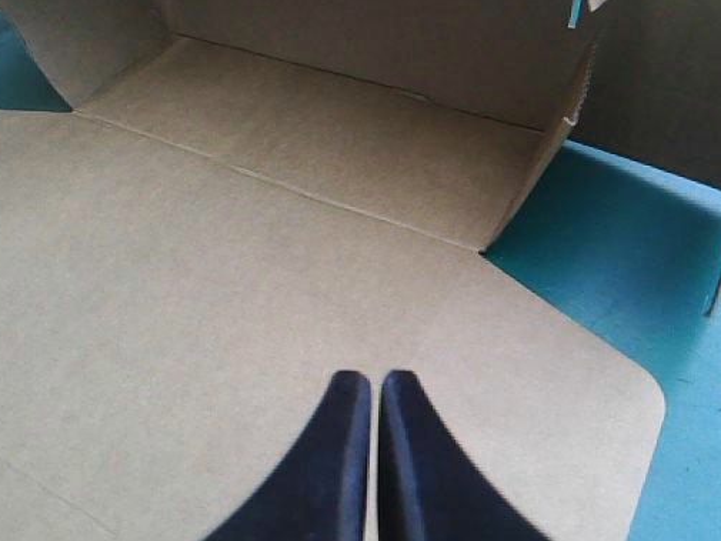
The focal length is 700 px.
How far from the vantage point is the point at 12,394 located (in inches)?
12.00

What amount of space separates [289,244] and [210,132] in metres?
0.103

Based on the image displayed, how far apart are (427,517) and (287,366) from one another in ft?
0.753

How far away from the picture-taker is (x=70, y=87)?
422mm

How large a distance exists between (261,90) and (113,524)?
0.852 ft

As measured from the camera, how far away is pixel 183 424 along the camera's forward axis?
0.290 metres

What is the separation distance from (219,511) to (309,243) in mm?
132

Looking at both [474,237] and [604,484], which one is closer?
[604,484]

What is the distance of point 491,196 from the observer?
0.359m

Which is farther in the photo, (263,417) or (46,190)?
(46,190)

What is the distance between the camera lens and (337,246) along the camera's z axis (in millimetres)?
345

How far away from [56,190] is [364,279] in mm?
181

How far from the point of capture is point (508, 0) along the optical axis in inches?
13.03

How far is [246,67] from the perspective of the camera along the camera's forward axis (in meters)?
0.442

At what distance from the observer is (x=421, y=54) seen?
382 millimetres

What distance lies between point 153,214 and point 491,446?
206mm

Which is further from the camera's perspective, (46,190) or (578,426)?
(46,190)

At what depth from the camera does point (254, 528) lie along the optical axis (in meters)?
0.075

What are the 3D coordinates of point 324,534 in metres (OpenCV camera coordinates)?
(-0.004, 0.027, 0.073)

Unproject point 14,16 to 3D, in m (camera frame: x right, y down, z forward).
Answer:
(-0.189, -0.139, 0.384)

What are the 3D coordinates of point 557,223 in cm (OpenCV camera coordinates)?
(9.8, -2.3, 34.9)
